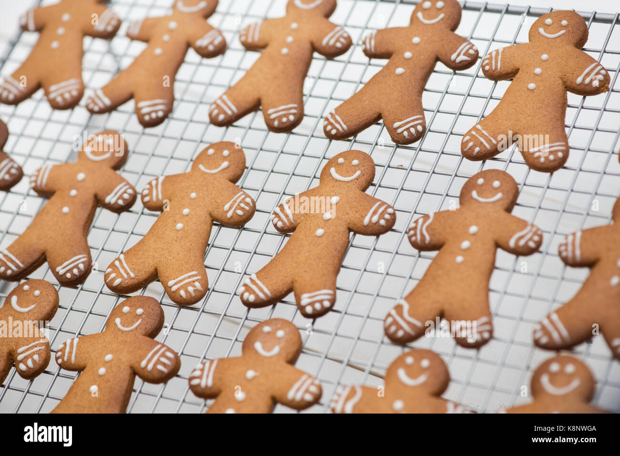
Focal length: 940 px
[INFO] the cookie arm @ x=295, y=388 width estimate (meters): 0.02
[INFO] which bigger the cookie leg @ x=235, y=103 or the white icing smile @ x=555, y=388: cookie leg
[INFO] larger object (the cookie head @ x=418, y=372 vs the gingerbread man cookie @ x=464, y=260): gingerbread man cookie
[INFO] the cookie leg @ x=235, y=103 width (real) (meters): 0.02
